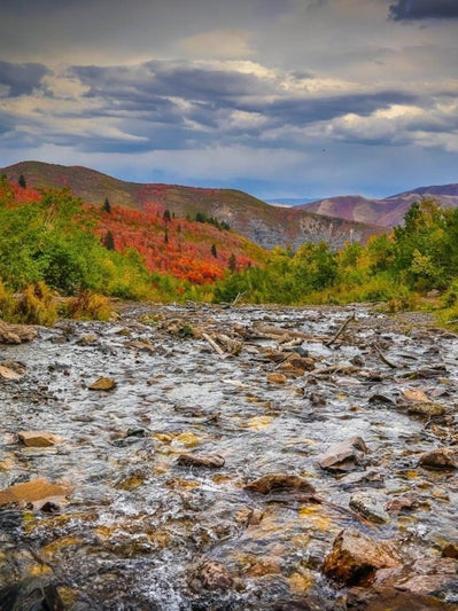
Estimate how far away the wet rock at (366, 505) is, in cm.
404.7
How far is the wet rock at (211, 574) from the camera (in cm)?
307.8
